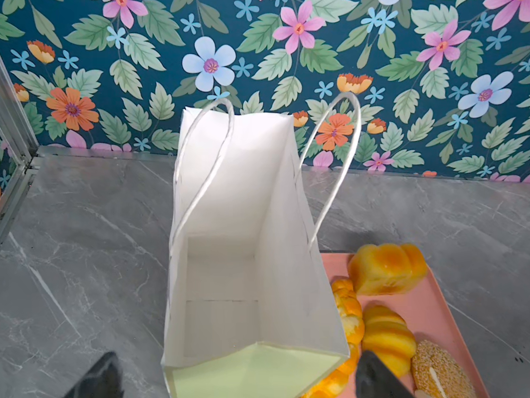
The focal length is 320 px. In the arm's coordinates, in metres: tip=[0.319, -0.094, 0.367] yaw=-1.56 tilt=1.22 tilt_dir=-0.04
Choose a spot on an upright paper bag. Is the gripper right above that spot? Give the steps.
Upright paper bag: at (237, 220)
Spot straight below the gripper: below the image
Offset right in the image ~ 0.032 m
Offset up in the image ~ 0.241 m
Image right, in the arm's axes = (cos(yaw), sin(yaw)) = (cos(-1.56), sin(-1.56)) = (0.011, -1.000)
Image up, in the arm's axes = (-sin(yaw), cos(yaw)) = (1.000, 0.011)
Move = offset right * image right + offset up * image up = 0.032 * (0.011, -1.000) + 0.241 * (1.000, 0.011) = (0.241, -0.029) m
Goal = tip + move = (0.319, -0.094) + (0.241, -0.029) = (0.560, -0.123) m
Distance to move = sqrt(0.241**2 + (-0.029)**2) = 0.243 m
Lined up (within 0.02 m)? 0.243 >= 0.02, so no
